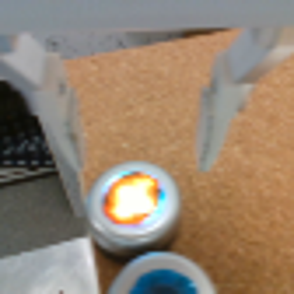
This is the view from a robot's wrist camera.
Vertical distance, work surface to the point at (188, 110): 0 cm
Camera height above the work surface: 27 cm
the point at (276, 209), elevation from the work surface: 0 cm
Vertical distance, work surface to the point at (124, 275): 4 cm
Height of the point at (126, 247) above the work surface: 3 cm
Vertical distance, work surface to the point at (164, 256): 4 cm
